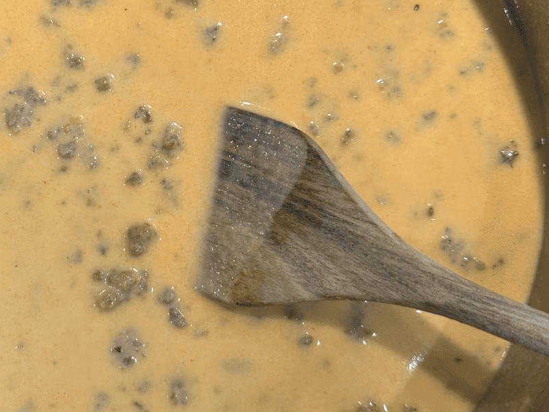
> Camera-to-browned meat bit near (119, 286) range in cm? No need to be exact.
38 centimetres
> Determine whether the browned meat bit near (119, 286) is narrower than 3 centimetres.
Yes
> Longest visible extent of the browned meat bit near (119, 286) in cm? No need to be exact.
2 centimetres
